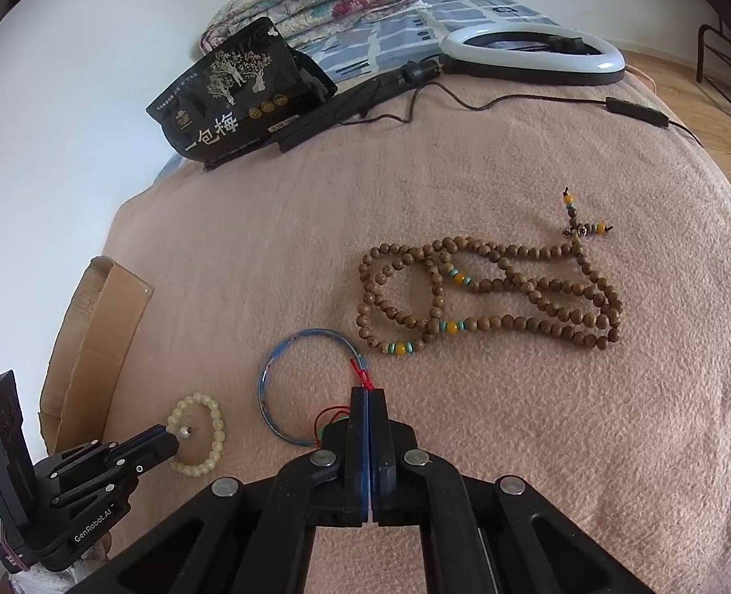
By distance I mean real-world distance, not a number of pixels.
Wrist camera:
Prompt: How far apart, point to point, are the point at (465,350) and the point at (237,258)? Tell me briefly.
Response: 8.2 inches or so.

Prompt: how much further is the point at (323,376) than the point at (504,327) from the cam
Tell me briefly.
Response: The point at (323,376) is farther by 1.1 inches.

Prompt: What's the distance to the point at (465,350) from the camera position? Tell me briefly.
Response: Looks like 5.8 inches.

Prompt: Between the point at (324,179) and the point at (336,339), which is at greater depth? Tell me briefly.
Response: It's the point at (324,179).

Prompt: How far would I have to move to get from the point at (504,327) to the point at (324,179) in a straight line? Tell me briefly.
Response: ~7.9 inches

